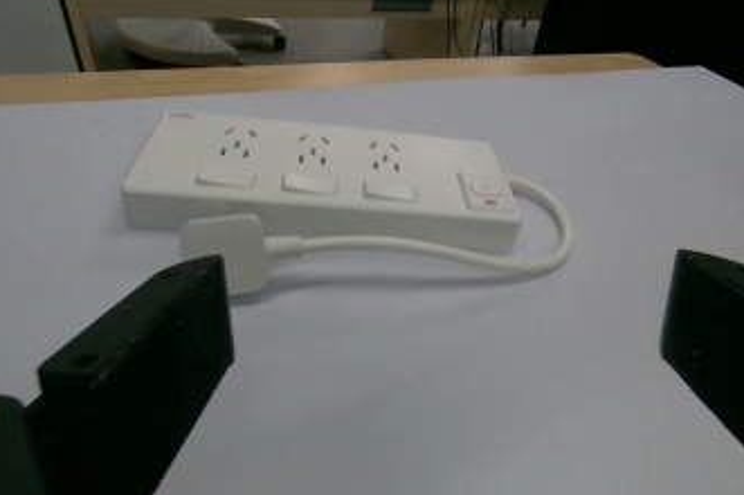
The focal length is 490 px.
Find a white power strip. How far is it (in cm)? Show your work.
Pixel: (327, 181)
Edges: (134, 168), (511, 193)
Span in pixels = √((511 − 134)² + (193 − 168)²) = 378 px
Actual span ≈ 20.9 cm
Depth = focal length × actual span ÷ span in pixels = 490 × 20.9 ÷ 378 = 27.1 cm
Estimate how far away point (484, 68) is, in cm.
56.4
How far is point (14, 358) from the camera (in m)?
0.193
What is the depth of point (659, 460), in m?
0.205
